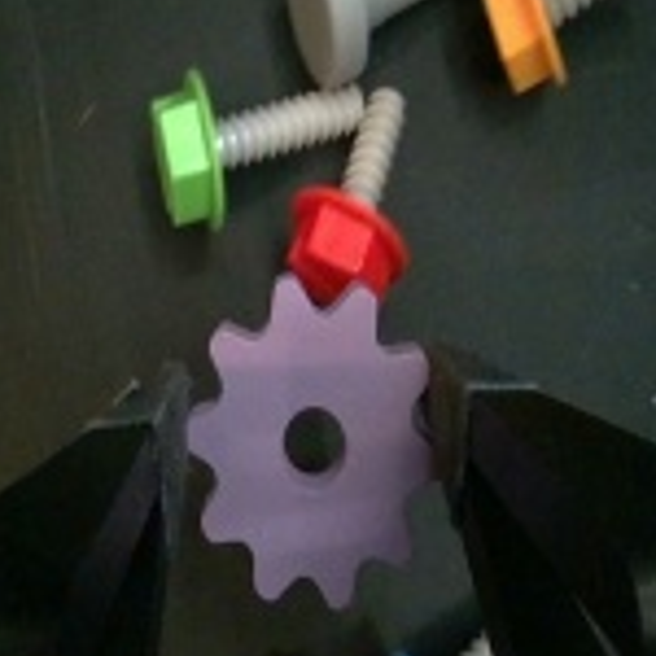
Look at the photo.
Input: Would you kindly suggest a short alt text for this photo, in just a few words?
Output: Purple gear between black gripper jaws, near colourful bolts
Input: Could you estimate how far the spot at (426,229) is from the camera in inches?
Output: 8.2
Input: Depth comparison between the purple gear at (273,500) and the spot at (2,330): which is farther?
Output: spot at (2,330)
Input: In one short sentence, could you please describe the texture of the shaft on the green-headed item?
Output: The shaft is ridged with a pale grey screw thread.
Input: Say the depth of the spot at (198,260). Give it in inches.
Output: 8.0
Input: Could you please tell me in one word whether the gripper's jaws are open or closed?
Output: Open
